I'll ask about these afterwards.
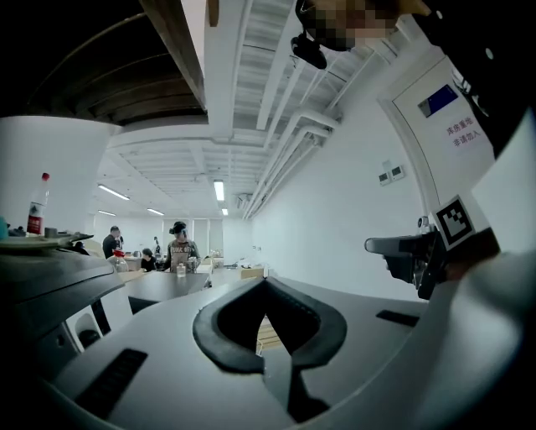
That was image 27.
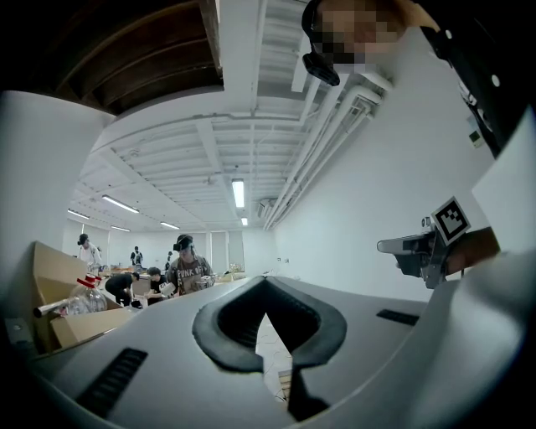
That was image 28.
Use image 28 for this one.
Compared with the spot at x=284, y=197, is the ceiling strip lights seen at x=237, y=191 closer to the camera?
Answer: Yes.
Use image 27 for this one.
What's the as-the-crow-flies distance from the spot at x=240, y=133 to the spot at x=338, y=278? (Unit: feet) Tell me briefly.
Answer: Just about 6.5 feet.
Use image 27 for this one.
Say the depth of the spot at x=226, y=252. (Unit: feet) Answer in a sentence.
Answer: The camera is 15.2 feet from the spot at x=226, y=252.
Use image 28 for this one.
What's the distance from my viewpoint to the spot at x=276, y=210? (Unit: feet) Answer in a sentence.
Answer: The depth is 11.6 feet.
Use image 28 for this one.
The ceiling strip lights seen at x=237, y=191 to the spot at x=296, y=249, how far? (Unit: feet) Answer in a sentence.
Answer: My estimate is 6.9 feet.
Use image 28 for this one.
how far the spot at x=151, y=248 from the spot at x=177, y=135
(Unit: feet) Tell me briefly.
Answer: Estimated: 13.9 feet.
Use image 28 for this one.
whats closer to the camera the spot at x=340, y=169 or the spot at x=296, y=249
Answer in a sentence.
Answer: The spot at x=340, y=169 is closer.
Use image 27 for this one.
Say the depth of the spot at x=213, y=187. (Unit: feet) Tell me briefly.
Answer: Roughly 10.4 feet from the viewpoint.
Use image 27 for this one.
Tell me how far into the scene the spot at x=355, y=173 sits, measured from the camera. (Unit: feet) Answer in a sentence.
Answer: It's 3.1 feet away.
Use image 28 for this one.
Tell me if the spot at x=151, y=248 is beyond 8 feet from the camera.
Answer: Yes.
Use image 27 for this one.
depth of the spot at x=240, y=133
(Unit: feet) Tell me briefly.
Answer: Estimated at 4.5 feet.
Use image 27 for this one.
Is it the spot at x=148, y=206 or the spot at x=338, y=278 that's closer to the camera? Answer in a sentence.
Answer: The spot at x=338, y=278 is the nearer one.
